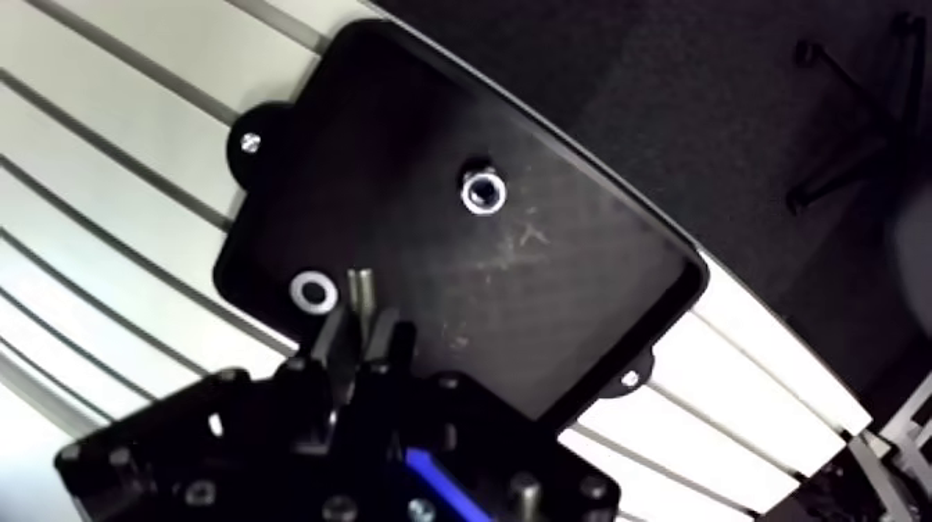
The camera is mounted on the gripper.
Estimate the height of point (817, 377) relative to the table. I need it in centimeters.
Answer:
0.0 cm
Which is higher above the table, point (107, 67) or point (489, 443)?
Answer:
Point (489, 443)
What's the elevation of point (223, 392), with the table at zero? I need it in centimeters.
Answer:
13.1 cm
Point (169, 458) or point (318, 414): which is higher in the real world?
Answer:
Point (169, 458)
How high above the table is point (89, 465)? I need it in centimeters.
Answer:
16.5 cm
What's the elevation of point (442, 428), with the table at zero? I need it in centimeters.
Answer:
13.3 cm
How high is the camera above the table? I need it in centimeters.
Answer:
22.4 cm
